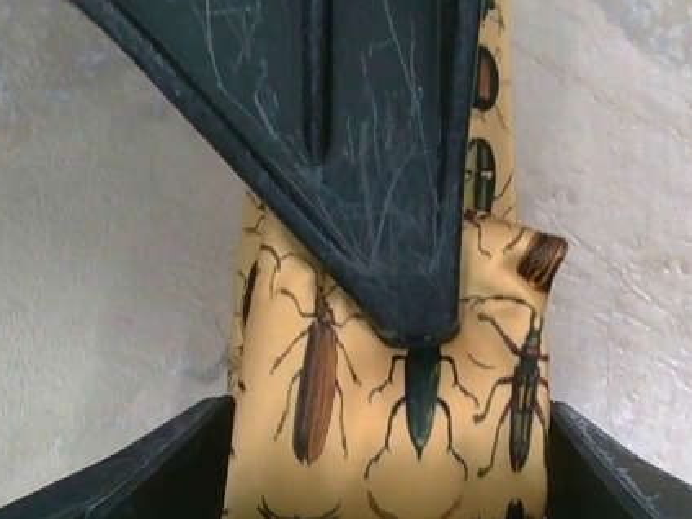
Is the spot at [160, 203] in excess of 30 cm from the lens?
no

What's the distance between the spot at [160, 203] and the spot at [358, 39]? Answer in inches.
~3.4 in

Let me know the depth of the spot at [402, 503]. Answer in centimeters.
~11.2 cm

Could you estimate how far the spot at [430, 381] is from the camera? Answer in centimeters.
~11.5 cm

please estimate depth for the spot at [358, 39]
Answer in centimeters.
~10.9 cm

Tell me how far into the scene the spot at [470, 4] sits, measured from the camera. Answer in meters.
~0.104 m

